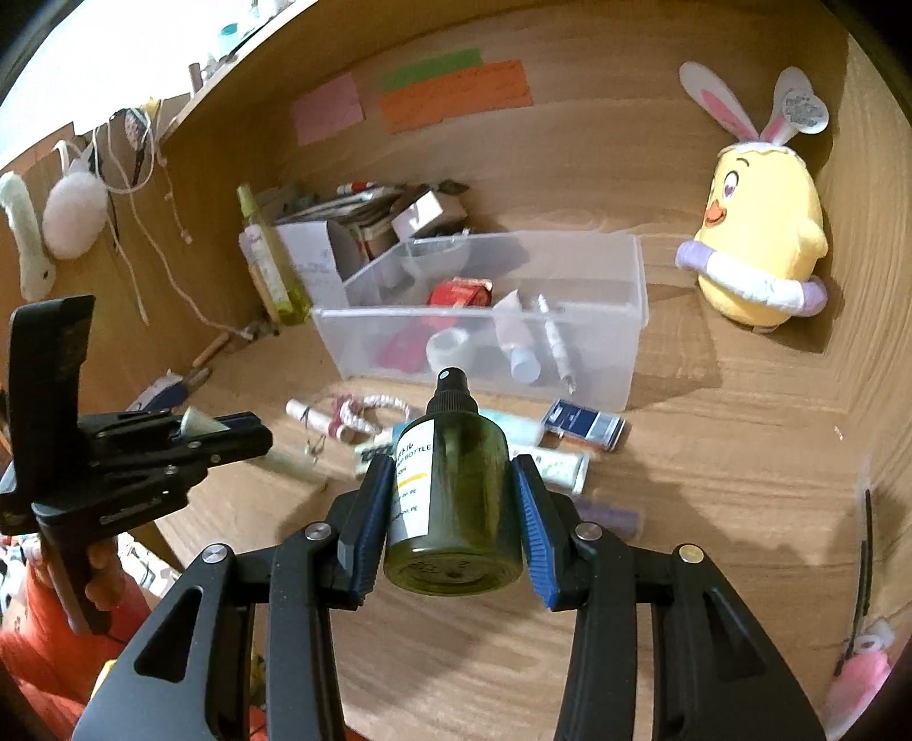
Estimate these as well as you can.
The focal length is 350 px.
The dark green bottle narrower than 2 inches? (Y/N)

Y

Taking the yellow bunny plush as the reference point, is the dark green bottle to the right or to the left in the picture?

left

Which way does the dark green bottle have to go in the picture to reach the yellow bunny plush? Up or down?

up

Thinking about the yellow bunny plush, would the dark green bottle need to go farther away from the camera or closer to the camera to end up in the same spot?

farther

